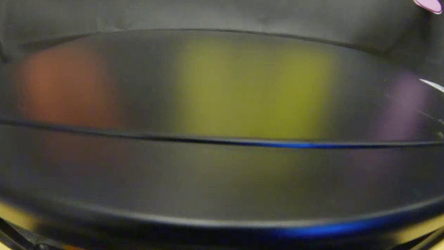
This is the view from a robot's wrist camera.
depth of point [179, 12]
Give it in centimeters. 36.9 cm
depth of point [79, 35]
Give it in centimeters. 35.5 cm
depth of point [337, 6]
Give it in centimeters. 37.1 cm
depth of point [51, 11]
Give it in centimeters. 31.7 cm
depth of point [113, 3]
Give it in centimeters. 34.1 cm
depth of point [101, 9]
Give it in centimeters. 34.2 cm
